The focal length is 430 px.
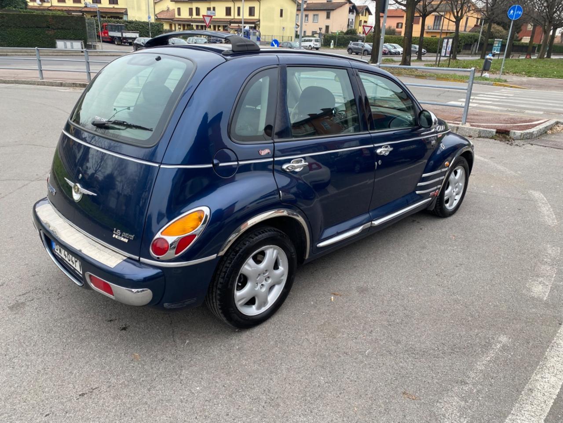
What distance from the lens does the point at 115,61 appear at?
10.8ft

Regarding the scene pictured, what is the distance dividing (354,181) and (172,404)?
6.77ft

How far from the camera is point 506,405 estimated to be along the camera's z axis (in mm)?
2398

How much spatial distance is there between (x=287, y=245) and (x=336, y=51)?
61.0 m

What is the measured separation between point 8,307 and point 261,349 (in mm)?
1864

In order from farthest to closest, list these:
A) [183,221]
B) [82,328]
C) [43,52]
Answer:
[43,52] > [82,328] > [183,221]

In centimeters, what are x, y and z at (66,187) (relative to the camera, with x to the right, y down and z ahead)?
(-146, -16, 288)

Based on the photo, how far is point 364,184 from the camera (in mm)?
3531

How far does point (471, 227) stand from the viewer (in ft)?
15.8

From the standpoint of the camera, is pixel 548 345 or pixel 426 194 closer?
pixel 548 345

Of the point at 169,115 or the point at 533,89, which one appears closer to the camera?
the point at 169,115

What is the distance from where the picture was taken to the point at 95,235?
8.66 ft

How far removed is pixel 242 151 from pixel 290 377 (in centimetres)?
139

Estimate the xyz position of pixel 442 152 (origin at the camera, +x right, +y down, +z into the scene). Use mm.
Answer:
(1696, -624, 4492)

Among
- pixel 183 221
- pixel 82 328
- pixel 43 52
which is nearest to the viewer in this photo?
pixel 183 221

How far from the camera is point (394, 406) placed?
7.74ft

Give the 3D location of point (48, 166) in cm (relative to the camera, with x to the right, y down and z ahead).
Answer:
(-339, -65, 620)

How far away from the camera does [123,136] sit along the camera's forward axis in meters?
2.64

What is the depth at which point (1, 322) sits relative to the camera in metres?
2.90

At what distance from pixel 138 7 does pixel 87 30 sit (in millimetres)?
41693

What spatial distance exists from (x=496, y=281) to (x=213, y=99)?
285 centimetres

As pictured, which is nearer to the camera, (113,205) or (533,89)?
(113,205)

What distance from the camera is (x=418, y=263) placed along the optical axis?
396 cm
